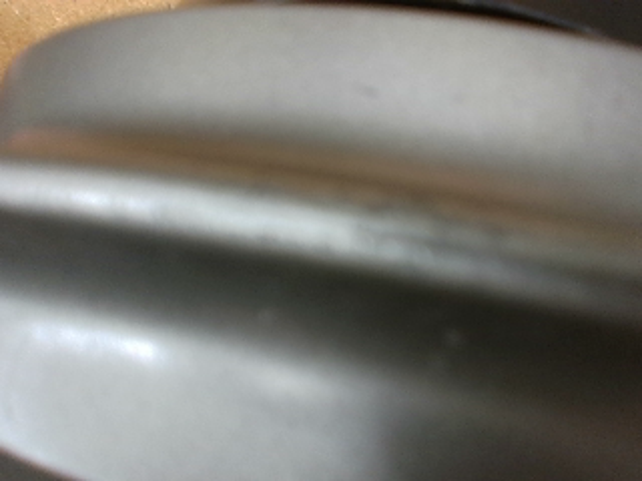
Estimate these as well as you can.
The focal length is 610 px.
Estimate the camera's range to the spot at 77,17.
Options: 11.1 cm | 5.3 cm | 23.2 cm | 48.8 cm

48.8 cm

